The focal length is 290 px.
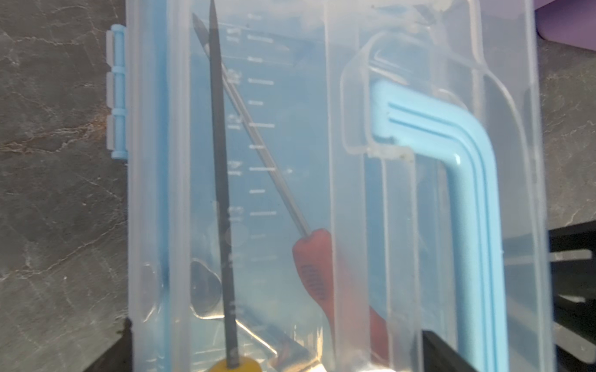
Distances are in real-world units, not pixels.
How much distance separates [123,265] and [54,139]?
0.078 metres

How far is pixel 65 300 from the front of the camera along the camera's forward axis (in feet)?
0.491

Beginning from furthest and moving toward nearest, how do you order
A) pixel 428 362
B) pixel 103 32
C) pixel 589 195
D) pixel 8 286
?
pixel 589 195
pixel 103 32
pixel 8 286
pixel 428 362

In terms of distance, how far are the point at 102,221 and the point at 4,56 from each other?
9.9 cm

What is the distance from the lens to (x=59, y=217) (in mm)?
150

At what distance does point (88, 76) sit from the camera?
15.9 cm

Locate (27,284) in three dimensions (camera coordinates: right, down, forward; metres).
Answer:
(-0.146, 0.050, 0.143)

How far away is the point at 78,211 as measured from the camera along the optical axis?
0.505 feet

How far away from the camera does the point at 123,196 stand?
0.164 m

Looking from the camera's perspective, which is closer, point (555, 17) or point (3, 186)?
point (3, 186)

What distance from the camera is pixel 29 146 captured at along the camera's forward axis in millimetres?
146

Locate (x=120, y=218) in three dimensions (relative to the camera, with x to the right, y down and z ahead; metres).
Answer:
(-0.106, 0.018, 0.163)

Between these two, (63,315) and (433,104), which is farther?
(63,315)

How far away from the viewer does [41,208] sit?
0.147m

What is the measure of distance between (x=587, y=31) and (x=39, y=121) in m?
0.479

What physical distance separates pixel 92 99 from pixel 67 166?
3.9cm

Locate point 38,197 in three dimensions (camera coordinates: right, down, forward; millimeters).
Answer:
(-143, 6, 146)

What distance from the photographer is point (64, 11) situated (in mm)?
155

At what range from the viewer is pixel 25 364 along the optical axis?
0.141 metres

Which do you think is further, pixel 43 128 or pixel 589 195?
pixel 589 195

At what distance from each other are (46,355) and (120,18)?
186 millimetres

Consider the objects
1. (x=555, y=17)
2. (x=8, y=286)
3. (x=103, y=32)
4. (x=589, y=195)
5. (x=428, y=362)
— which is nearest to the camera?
(x=428, y=362)
